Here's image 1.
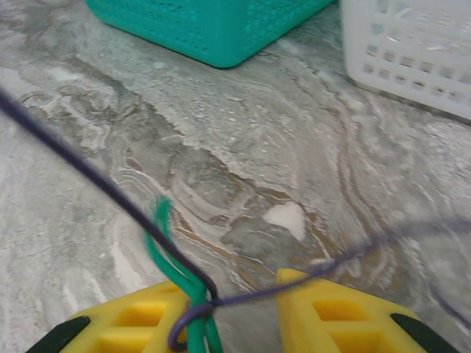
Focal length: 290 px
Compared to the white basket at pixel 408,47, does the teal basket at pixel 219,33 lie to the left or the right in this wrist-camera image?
left
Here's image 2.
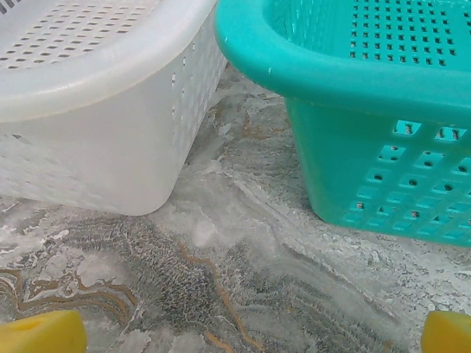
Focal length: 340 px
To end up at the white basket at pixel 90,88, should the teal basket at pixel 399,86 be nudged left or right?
left
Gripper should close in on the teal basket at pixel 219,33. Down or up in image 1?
up
